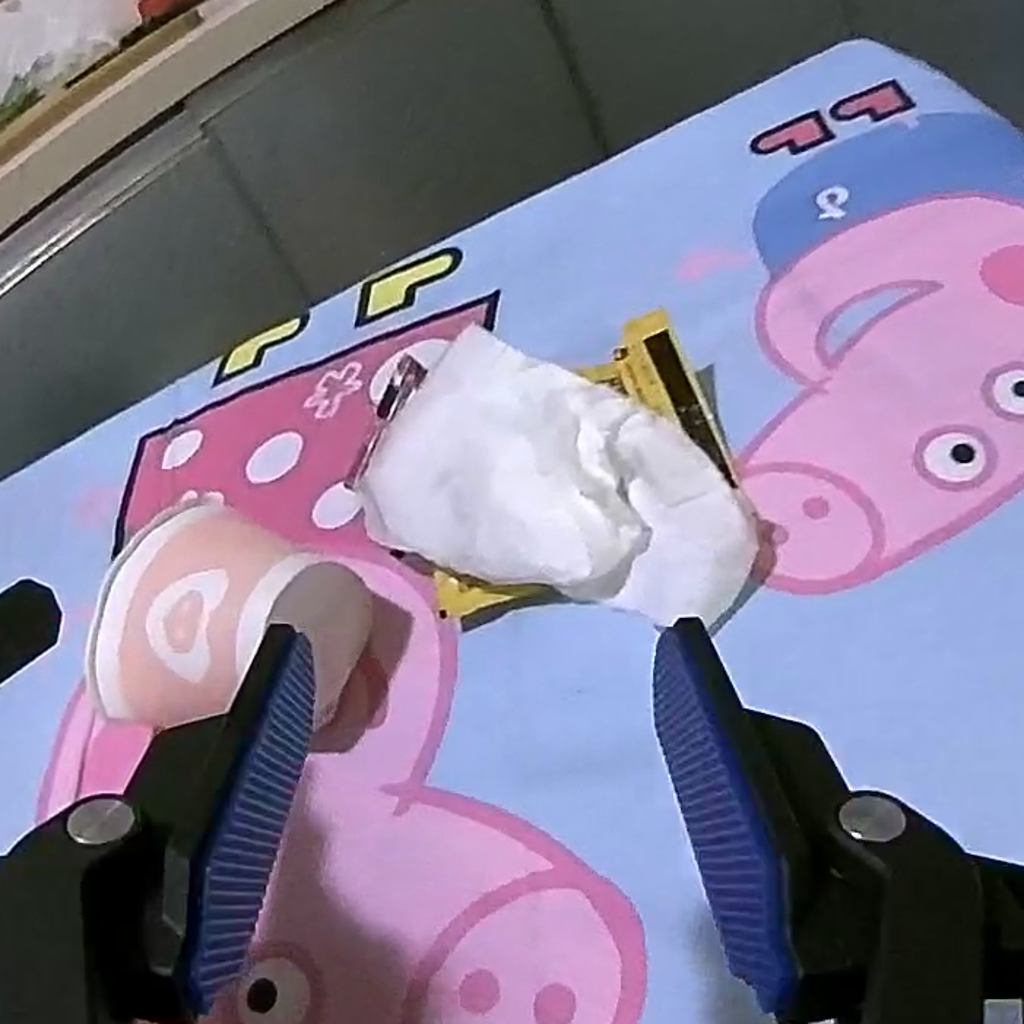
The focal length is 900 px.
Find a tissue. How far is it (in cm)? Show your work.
Location: (558, 485)
Edges: (527, 586), (617, 393)
Span in pixels = sqrt((617 - 527)^2 + (586 - 393)^2) = 213 px
True span ≈ 6.3 cm
Depth = focal length * true span / span in pixels = 900 * 6.3 / 213 = 26.6 cm
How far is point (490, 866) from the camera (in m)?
0.214
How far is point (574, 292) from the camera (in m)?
0.370
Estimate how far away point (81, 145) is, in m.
0.686
